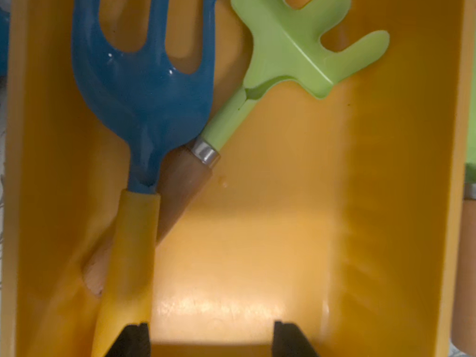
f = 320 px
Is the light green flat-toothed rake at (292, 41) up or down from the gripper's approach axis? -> up
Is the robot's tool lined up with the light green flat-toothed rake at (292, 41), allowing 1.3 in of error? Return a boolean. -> false
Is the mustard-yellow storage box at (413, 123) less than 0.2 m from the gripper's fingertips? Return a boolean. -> true
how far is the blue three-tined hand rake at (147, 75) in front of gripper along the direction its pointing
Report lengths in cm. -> 7
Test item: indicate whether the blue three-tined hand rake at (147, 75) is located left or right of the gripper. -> left
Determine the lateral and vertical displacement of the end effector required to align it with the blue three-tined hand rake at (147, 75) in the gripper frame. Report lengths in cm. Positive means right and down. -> (-2, -6)
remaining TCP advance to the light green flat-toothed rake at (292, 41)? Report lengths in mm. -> 107
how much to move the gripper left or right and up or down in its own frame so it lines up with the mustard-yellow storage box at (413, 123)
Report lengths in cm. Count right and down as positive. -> (9, -4)
